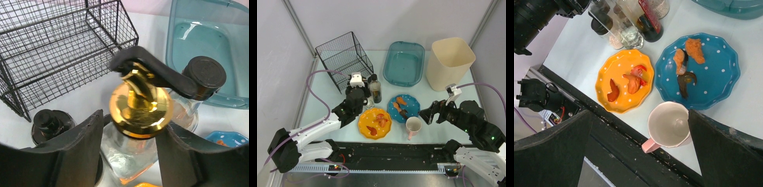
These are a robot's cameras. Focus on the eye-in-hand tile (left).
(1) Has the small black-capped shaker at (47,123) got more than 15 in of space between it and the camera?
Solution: nope
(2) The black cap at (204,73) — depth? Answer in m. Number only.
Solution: 0.126
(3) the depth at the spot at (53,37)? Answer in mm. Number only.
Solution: 461
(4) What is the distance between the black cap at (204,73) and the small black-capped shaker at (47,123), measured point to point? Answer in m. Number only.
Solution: 0.181
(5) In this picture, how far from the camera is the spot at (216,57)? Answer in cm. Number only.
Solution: 48.6
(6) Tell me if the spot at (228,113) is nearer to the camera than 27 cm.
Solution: nope
